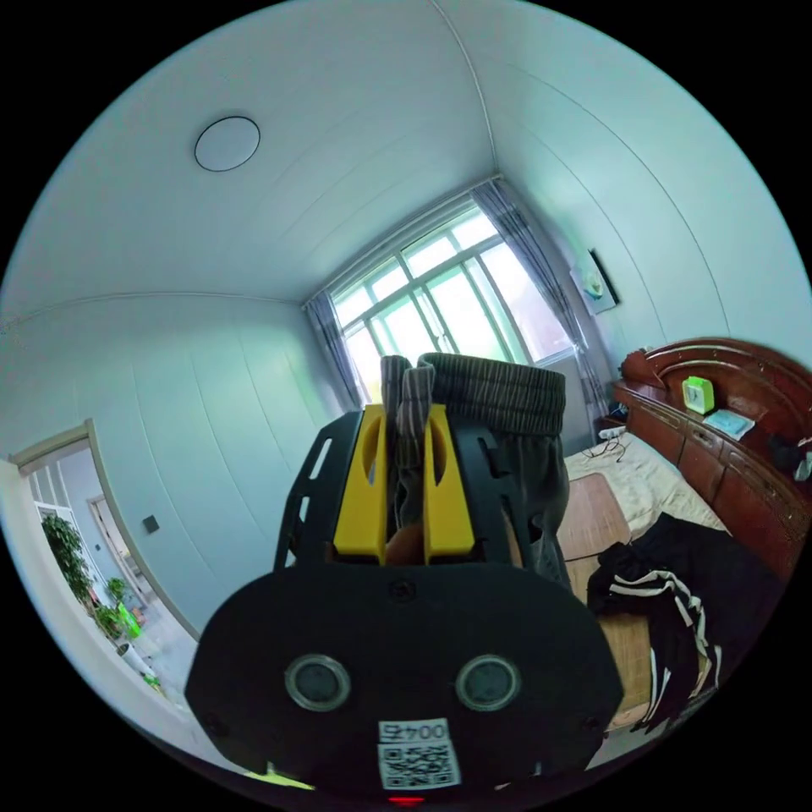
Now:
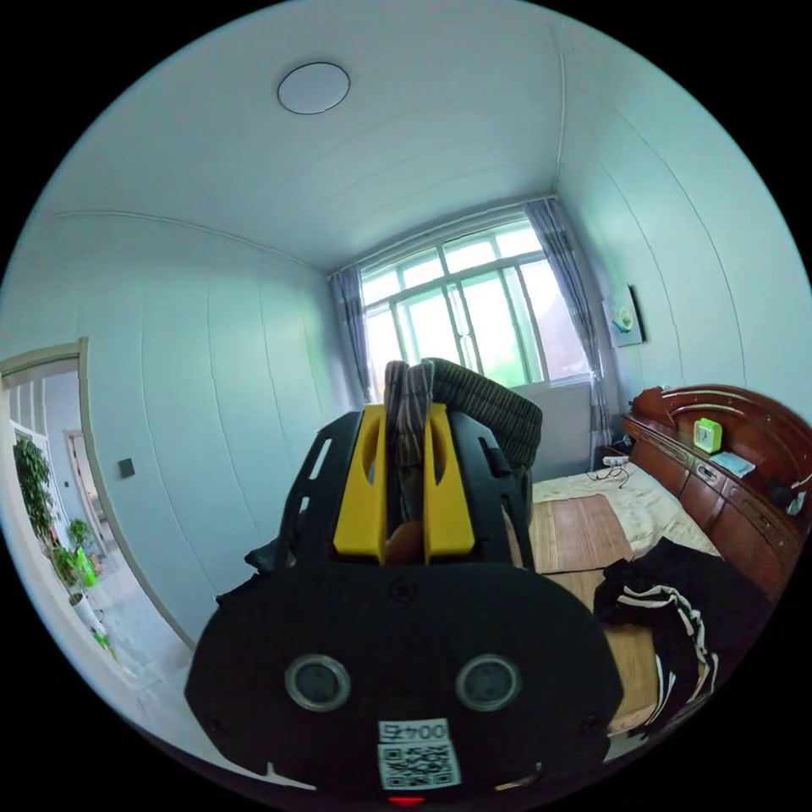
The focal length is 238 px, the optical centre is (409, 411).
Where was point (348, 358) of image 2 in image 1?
[336, 379]
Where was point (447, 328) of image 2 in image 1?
[423, 332]
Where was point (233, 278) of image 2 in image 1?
[211, 330]
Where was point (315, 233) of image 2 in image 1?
[278, 269]
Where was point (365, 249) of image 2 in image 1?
[330, 272]
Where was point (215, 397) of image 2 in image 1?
[216, 444]
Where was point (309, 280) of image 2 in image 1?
[284, 314]
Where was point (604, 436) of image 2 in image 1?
[599, 407]
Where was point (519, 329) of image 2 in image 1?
[493, 317]
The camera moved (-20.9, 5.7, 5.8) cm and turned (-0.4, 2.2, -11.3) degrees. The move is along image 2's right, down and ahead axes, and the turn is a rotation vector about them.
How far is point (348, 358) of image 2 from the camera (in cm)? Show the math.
Match in image 1: (336, 379)
Lens distortion: small
Without the rotation = (336, 379) rotated by (0.4, -2.2, 11.3) degrees = (334, 362)
Disparity in x = 334 − 348 = -14 px
Pixels from centre = 334 − 409 = -75 px
Depth = (focal length × move right − pixels from centre × move ahead) / disparity = (238 × (-20.9) − (-75) × 5.8) / (-14) = (-4974.2 − (-435)) / (-14) = -4539.2 / (-14) = 324.2 cm
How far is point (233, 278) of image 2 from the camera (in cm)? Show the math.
Match in image 1: (211, 330)
Lens distortion: too large to triangulate
Depth by eye ≈ 179.2 cm
